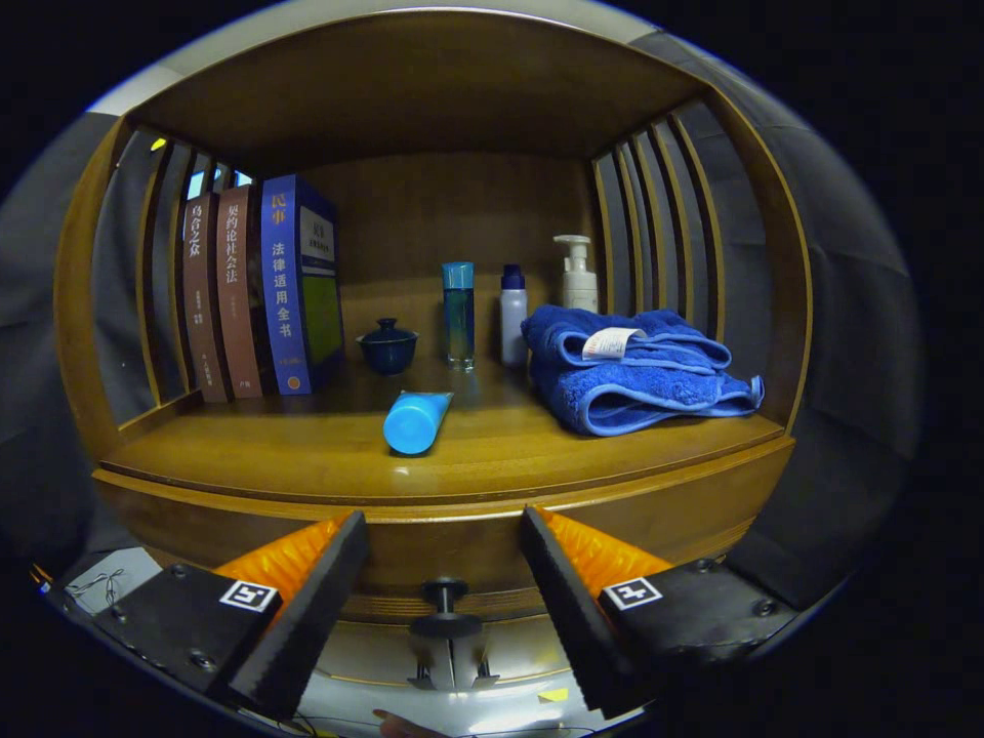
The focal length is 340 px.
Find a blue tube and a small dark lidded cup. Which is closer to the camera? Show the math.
Blue tube: at (417, 421), depth: about 18.8 cm
Small dark lidded cup: at (388, 345), depth: about 36.8 cm
Comparison: 18.8 < 36.8
Answer: blue tube
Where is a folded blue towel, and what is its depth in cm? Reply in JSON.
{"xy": [632, 369], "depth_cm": 19.8}
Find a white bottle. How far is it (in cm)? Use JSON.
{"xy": [511, 313], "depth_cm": 39.2}
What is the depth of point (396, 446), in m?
0.190
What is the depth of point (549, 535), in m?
0.111
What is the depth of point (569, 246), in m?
0.375
